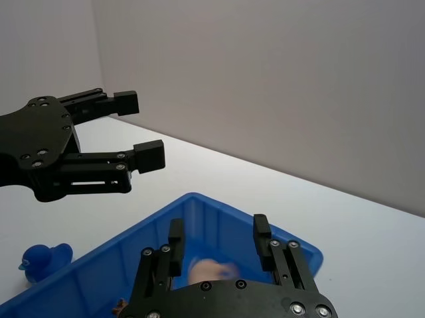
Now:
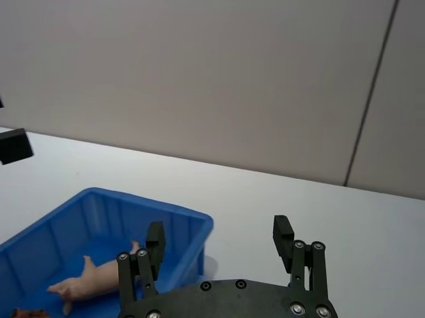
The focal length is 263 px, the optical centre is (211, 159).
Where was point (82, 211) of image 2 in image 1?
[182, 215]
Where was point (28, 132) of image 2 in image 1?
[136, 127]
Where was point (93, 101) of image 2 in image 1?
[196, 104]
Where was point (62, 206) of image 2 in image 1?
[167, 207]
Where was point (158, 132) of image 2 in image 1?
[255, 140]
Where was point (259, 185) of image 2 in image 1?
[367, 215]
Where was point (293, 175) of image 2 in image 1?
[413, 210]
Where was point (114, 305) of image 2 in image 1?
out of view
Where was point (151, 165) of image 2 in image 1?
[244, 173]
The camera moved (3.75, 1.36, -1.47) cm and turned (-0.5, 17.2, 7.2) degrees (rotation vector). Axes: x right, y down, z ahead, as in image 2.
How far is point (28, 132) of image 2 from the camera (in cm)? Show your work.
Same point in image 1: (136, 127)
Lens distortion: small
Without the rotation = (136, 127) rotated by (0.5, -17.2, -7.2) degrees = (35, 136)
Shift in x = 35 - 28 = 7 px, too small to triangulate
Depth ≈ 72.4 cm
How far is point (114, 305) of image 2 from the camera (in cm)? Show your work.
Same point in image 1: out of view, so can't triangulate
Depth ≈ 27.3 cm
